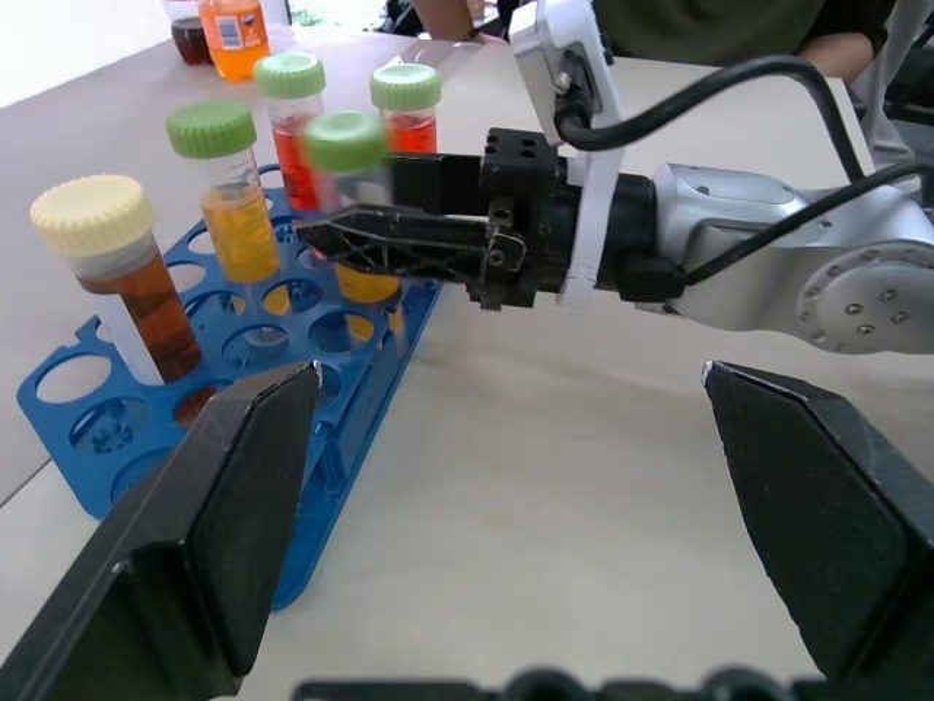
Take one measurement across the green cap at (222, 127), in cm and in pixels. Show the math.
Actual size ≈ 3.2 cm
Endpoints: (169, 138), (252, 121)
Size in the image = √((252 - 169)² + (138 - 121)²) = 85 px
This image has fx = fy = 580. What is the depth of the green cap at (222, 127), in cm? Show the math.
Depth = focal length · actual size / size in the image = 580 · 3.2 / 85 = 21.8 cm
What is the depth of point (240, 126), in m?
0.228
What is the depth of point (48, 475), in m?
0.258
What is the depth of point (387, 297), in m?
0.258
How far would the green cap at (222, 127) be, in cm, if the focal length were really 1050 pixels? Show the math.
Depth = focal length · actual size / size in the image = 1050 · 3.2 / 85 = 39.5 cm
